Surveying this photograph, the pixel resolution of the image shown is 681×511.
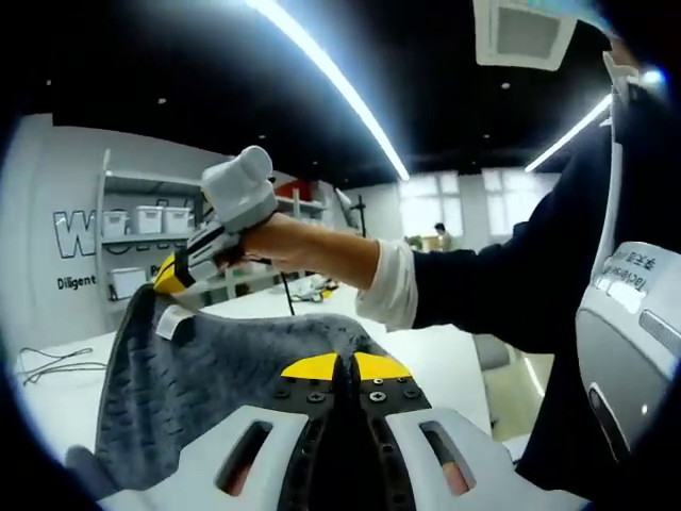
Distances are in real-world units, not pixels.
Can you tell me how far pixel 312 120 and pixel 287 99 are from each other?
62.2 cm

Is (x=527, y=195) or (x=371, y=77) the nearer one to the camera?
(x=371, y=77)

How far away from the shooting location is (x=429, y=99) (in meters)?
2.291

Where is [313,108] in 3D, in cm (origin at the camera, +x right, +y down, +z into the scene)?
(-40.6, -194.6, 250.6)

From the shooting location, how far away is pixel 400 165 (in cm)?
437.9

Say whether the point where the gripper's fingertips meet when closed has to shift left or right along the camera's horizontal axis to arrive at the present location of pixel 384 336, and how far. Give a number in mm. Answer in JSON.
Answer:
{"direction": "right", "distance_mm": 69}

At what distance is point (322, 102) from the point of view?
2436mm

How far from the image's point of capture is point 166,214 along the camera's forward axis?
1611mm

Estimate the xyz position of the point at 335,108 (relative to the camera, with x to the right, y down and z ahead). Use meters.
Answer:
(-0.115, -1.996, 2.589)

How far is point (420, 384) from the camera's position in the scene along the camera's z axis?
0.666 feet

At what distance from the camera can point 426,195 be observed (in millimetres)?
5405

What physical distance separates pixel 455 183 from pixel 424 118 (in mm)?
2819

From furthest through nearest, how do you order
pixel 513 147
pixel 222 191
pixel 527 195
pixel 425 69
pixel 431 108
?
1. pixel 527 195
2. pixel 513 147
3. pixel 431 108
4. pixel 425 69
5. pixel 222 191

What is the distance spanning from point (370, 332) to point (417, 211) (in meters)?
5.627

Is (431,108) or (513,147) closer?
(431,108)

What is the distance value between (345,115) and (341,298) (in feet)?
9.890

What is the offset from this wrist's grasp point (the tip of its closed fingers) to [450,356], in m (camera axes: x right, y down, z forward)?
(0.140, 0.079, 0.126)

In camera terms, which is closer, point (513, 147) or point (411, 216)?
point (513, 147)

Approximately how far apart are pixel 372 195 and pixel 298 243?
19.941 feet

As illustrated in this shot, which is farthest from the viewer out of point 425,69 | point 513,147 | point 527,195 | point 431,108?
point 527,195

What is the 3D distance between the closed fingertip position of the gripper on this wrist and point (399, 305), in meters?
0.096

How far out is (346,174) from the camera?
507.1 cm

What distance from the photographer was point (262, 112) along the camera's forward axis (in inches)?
91.85

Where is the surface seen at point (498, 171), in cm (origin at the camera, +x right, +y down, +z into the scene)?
(381.5, -208.2, 437.2)

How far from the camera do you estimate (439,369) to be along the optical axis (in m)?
0.223

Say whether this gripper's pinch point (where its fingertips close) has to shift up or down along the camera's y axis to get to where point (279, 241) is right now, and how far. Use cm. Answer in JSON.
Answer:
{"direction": "up", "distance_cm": 6.4}

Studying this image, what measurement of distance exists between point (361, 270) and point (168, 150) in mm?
3230
